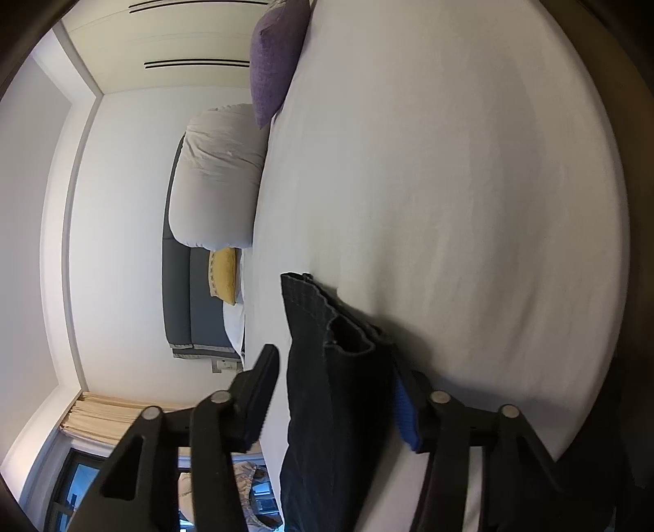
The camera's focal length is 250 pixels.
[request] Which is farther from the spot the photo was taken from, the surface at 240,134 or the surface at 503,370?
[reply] the surface at 240,134
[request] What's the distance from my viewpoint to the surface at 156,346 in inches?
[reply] 73.4 inches
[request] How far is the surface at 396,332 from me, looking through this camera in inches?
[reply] 5.3 inches
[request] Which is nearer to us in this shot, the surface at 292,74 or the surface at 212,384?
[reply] the surface at 292,74
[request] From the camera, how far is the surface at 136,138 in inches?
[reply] 60.6 inches
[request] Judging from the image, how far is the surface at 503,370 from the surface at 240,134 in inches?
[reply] 40.5 inches
